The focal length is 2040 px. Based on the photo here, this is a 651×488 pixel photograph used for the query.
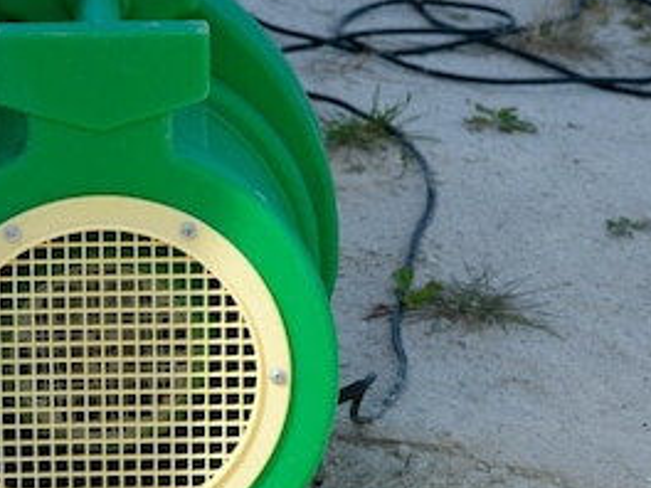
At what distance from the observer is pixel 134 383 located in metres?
2.26

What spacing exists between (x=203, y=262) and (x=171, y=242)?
42 mm

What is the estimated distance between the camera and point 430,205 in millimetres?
3496

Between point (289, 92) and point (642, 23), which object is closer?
point (289, 92)

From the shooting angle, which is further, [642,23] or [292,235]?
[642,23]

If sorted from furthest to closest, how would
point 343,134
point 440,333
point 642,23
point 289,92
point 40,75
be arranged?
point 642,23
point 343,134
point 440,333
point 289,92
point 40,75

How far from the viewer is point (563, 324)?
314cm

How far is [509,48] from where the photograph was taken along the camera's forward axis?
14.1ft

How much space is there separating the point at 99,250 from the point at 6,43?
26 centimetres

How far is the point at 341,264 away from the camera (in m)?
3.30

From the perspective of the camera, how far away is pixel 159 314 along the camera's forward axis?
7.33 ft

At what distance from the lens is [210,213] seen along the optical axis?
2.18 m

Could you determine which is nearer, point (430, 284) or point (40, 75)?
point (40, 75)

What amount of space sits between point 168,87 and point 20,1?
0.34m

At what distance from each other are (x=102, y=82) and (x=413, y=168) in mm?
1604

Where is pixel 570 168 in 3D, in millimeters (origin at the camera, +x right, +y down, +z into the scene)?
(440, -135, 3729)

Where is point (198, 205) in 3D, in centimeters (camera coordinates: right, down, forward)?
(-14, -4, 218)

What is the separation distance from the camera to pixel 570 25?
4.43 m

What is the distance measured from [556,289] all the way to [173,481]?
1119 millimetres

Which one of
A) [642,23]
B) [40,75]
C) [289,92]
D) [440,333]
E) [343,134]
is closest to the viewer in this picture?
[40,75]

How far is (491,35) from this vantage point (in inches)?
171

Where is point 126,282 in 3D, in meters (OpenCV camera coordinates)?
(-0.22, 0.04, 2.25)

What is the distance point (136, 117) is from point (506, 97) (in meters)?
2.00
